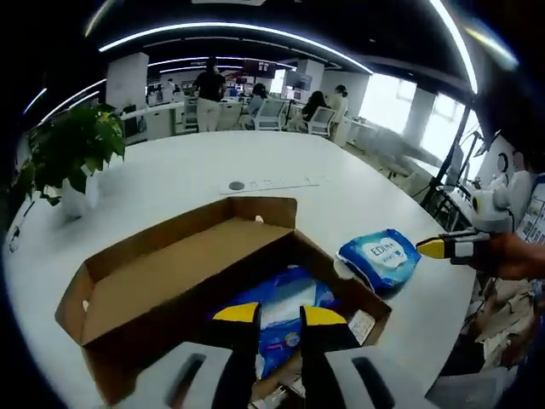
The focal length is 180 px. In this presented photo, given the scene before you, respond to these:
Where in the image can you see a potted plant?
[73, 149]

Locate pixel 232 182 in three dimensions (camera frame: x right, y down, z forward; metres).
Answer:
(-0.124, -0.100, 0.447)

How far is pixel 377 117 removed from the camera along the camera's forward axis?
3.418 m

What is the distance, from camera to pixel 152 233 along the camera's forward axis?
22.5 cm

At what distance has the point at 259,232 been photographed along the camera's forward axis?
0.759 ft

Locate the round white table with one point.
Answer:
[169,170]

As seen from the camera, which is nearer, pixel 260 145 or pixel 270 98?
pixel 260 145

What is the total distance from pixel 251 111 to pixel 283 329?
268.5cm

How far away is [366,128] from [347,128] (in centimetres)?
84.7

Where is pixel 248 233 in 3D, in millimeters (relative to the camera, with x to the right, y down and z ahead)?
(-43, 15, 236)

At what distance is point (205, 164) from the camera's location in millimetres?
504

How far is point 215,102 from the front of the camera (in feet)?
6.459

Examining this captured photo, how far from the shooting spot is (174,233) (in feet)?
0.828

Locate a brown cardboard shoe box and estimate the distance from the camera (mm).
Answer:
(169, 273), 163 mm

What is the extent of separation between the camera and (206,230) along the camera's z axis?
0.939ft

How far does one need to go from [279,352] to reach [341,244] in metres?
0.248

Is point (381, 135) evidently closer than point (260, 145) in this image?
No

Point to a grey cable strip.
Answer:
[272,183]

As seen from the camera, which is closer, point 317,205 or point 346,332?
point 346,332

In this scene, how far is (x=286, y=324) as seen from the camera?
0.158 meters

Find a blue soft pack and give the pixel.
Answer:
(285, 290)

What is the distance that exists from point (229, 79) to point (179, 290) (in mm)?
6150
